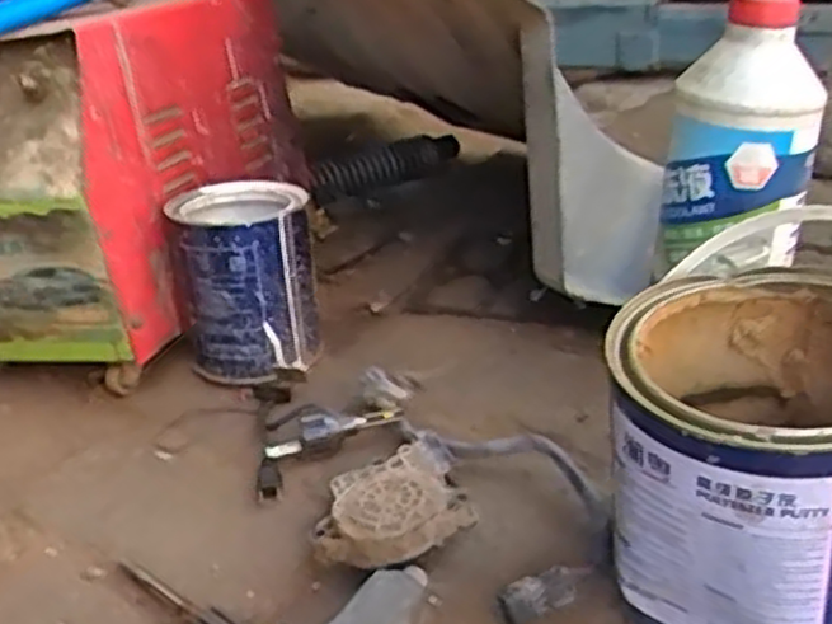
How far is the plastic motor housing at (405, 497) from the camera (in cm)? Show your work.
Opposite edges: (314, 556), (460, 488)
Actual span ≈ 9.5 cm
Apparent span = √((460 - 314)² + (556 - 488)²) = 161 px
Focal length ≈ 960 px
Distance from the camera = focal length × actual span / apparent span = 960 × 9.5 / 161 = 56.6 cm
